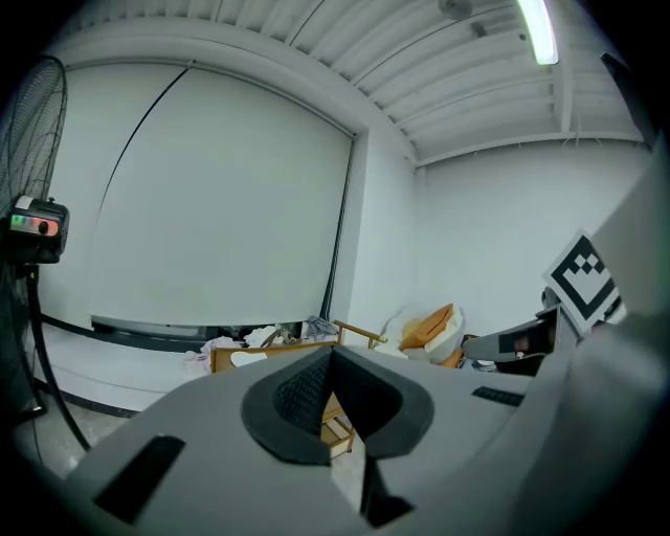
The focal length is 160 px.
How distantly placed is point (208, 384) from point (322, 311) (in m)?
1.309

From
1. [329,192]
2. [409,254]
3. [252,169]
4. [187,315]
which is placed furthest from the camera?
[409,254]

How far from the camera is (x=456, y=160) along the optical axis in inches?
51.25

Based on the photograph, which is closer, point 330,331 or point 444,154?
point 330,331

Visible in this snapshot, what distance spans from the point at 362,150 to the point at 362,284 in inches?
46.58

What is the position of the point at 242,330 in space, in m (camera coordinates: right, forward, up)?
(-0.717, 1.146, -0.485)

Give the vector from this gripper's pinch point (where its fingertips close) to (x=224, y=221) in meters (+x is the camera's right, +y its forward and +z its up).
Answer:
(-0.618, 0.679, 0.338)

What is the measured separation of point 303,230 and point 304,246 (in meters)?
0.115

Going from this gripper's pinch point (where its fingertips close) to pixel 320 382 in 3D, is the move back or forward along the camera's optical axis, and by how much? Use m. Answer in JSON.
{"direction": "back", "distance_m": 0.022}

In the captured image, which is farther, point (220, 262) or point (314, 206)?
point (314, 206)

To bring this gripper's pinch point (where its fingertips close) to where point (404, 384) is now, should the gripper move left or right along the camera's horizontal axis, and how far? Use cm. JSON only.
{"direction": "right", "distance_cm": 2.5}

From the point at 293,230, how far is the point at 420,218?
148.4cm

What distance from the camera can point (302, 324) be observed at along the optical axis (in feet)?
4.276

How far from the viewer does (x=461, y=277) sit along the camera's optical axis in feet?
4.202

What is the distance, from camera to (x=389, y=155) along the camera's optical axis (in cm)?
134.3

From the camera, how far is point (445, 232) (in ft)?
4.720

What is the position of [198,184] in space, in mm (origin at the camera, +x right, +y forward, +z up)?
(-738, 664, 482)

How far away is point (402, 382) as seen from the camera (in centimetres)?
5.9

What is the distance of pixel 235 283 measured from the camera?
86.9cm

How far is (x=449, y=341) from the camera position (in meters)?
0.899

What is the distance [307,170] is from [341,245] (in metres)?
0.655

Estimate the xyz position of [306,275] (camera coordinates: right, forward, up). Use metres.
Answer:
(-0.186, 1.187, -0.039)

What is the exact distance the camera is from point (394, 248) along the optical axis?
142.8 centimetres

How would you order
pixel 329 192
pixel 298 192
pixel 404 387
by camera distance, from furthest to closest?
pixel 329 192, pixel 298 192, pixel 404 387

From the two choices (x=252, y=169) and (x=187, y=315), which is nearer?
(x=187, y=315)

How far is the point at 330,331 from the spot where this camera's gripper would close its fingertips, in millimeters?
1036

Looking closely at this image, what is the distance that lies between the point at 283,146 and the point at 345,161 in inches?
24.05
